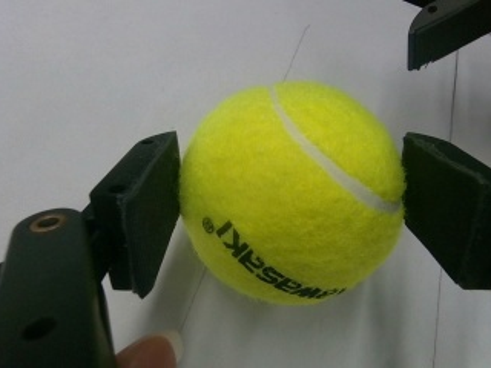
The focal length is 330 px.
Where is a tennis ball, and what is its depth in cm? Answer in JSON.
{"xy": [292, 172], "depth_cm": 6.8}
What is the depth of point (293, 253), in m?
0.069
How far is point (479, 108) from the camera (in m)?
0.195
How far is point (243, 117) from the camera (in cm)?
7.5
